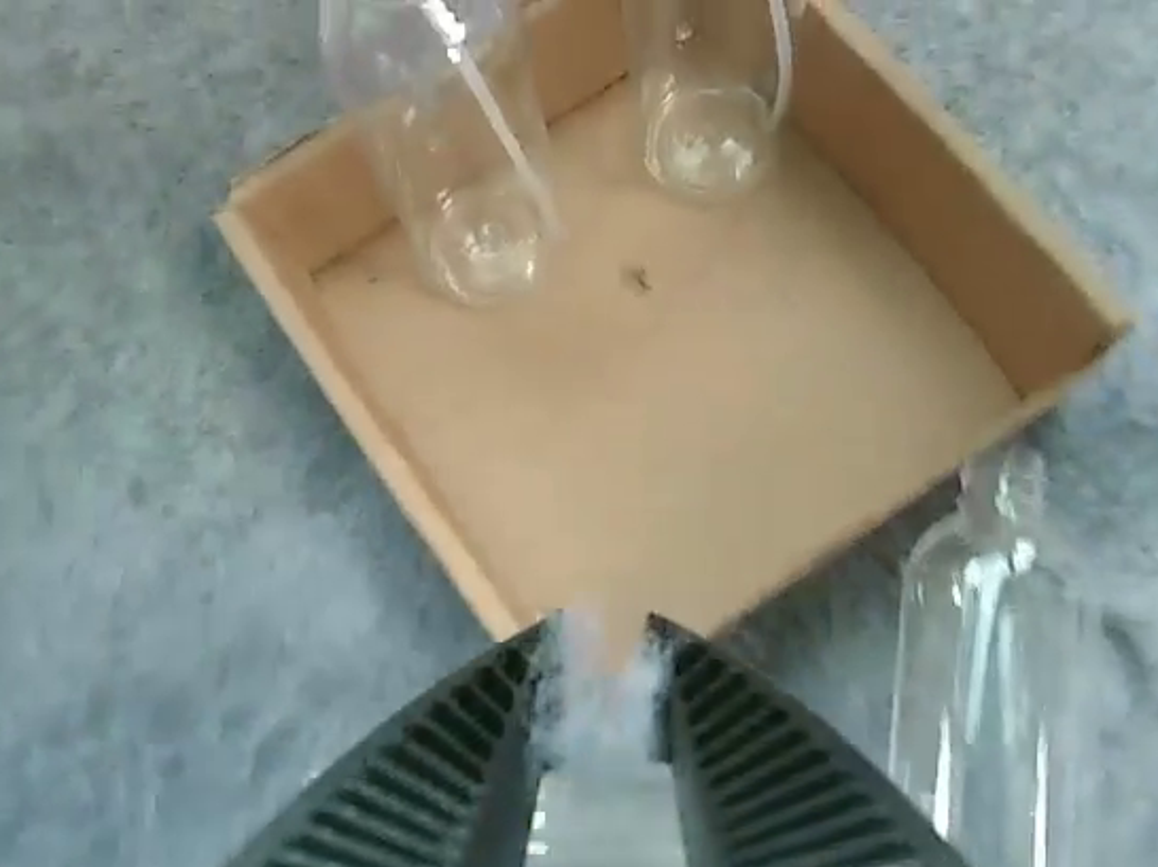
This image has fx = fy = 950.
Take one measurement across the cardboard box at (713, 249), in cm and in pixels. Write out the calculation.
Real size ≈ 15.3 cm
Opposite edges: (380, 472), (932, 104)
Size in the image = sqrt((932 - 380)^2 + (472 - 104)^2) = 663 px
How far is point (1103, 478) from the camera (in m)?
0.239
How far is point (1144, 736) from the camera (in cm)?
22.4
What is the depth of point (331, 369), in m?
0.218
